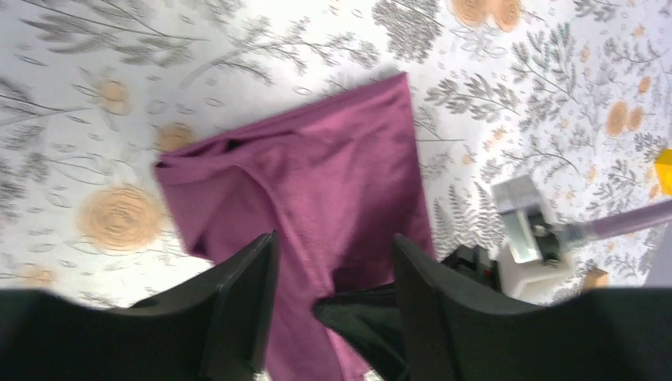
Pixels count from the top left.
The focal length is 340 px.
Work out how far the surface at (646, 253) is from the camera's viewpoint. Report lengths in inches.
20.8
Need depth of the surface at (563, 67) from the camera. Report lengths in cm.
32.7
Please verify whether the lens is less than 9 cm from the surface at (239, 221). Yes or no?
No
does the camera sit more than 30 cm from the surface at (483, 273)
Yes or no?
No
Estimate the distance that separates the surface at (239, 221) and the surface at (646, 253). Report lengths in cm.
63.3
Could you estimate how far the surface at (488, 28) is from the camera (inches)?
10.8
